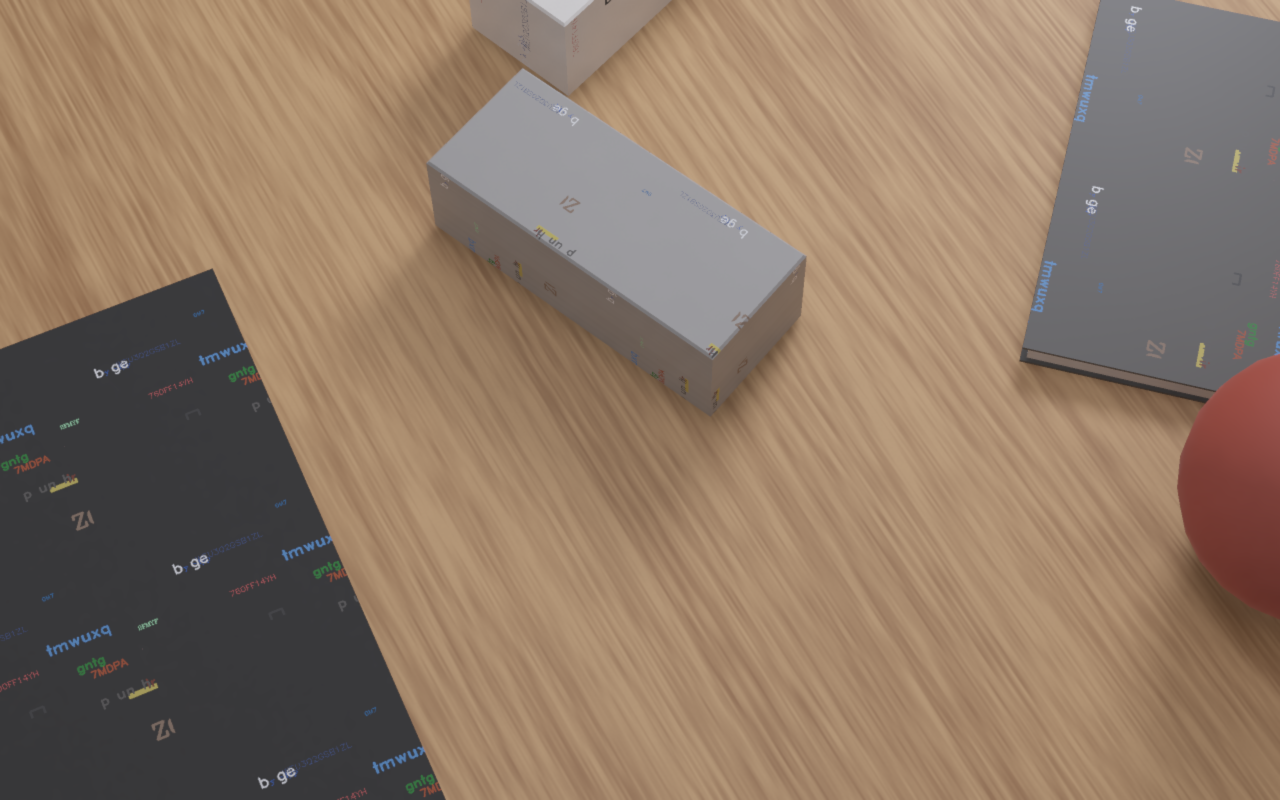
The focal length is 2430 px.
Euclidean the point at (986, 441)–the box at pixel (617, 240)	131 mm
the point at (1255, 407) camera distance	688 mm
the box at pixel (617, 240) z distance from camera	752 mm
